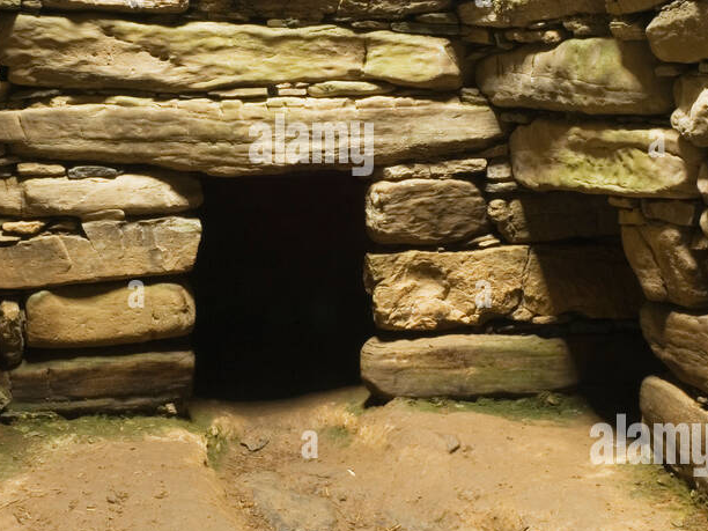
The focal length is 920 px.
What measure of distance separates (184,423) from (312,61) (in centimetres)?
223

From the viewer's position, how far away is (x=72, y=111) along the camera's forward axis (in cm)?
506

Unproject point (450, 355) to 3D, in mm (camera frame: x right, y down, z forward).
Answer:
(573, 534, 5595)

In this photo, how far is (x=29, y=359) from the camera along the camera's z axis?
5.28 meters

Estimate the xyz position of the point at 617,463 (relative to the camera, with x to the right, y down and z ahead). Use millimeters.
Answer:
(1377, 1031, 4987)

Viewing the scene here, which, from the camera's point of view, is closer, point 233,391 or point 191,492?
point 191,492

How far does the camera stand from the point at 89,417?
5.29 metres

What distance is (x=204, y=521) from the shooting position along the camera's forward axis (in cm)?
424

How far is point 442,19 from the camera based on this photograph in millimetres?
5338

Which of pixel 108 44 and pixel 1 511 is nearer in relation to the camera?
pixel 1 511

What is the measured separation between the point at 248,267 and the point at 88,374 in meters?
2.95

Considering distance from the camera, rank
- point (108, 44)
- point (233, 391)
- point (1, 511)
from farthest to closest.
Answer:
point (233, 391) > point (108, 44) > point (1, 511)

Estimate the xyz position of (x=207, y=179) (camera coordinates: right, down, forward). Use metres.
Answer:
(-1.25, -0.73, 7.72)

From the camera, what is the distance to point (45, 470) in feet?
15.4

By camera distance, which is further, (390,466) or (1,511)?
(390,466)

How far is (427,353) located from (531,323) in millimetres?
668

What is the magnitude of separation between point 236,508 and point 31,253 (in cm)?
182

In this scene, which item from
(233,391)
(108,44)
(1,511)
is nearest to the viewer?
(1,511)

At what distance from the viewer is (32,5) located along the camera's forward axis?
4.96 metres

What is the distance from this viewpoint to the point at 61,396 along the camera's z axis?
526cm

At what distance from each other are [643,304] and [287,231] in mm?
3868

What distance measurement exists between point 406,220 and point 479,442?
4.33 feet

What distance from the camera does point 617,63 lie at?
436 centimetres
